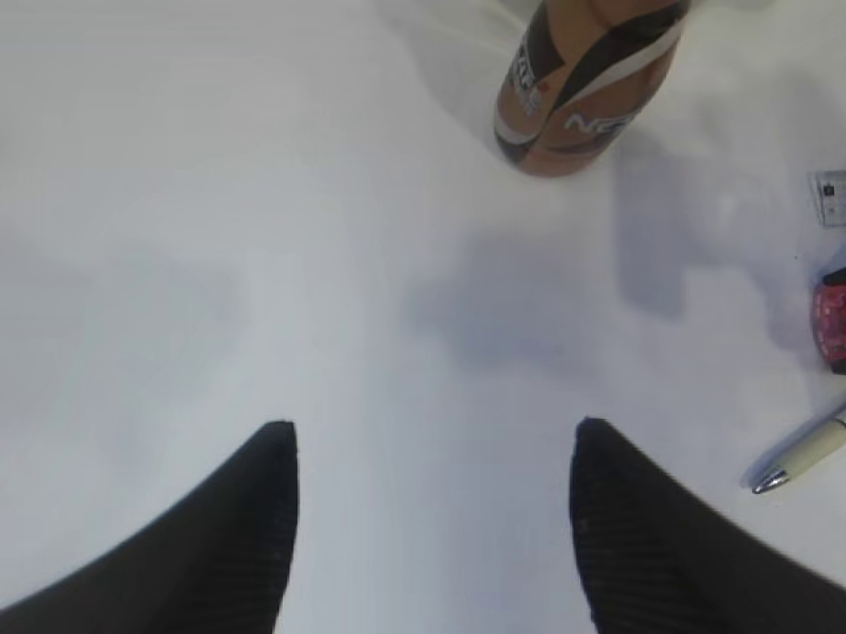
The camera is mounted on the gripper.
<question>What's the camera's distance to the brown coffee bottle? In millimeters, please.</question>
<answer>234</answer>
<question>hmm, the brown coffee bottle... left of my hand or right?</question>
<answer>right</answer>
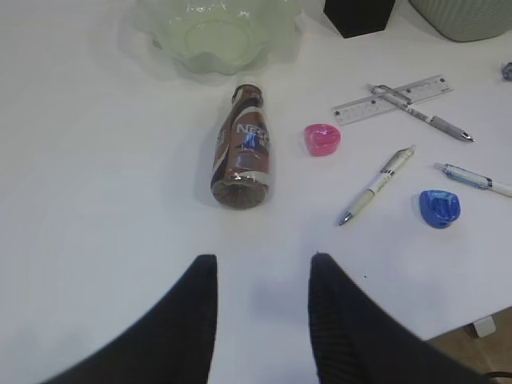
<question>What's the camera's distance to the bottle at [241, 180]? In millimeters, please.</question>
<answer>372</answer>
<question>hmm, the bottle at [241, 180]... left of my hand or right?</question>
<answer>left</answer>
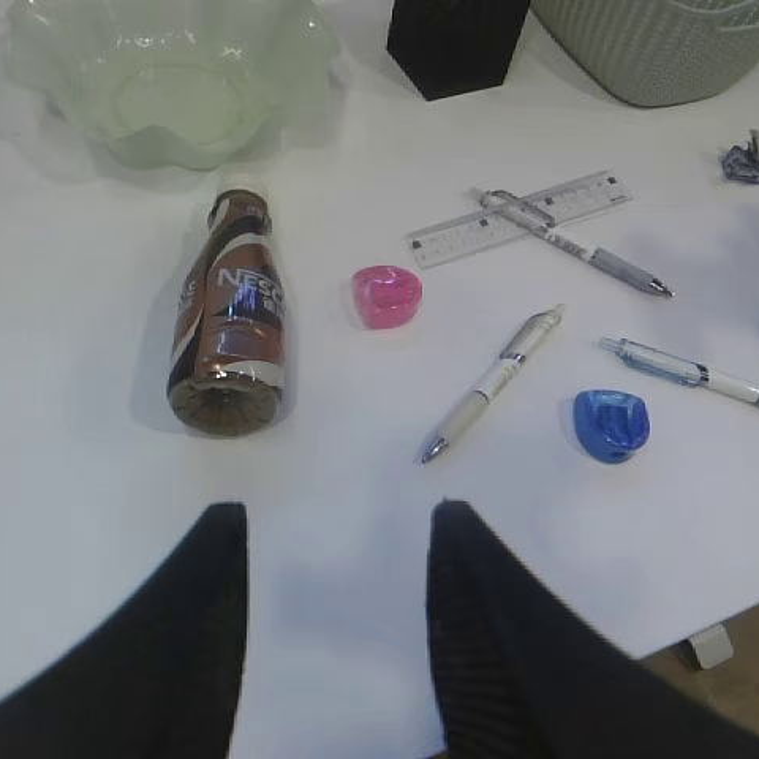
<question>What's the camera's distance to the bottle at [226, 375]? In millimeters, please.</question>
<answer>371</answer>
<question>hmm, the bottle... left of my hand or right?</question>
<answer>left</answer>
